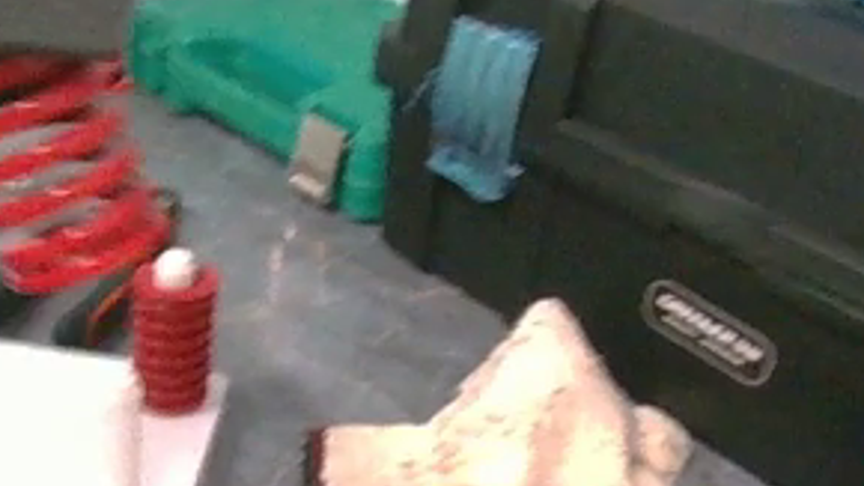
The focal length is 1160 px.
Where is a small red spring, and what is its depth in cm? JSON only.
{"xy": [177, 293], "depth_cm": 40.1}
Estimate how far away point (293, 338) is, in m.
0.507
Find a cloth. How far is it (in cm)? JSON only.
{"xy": [540, 478], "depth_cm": 40.9}
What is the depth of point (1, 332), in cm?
47.6
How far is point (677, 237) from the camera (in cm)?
45.4
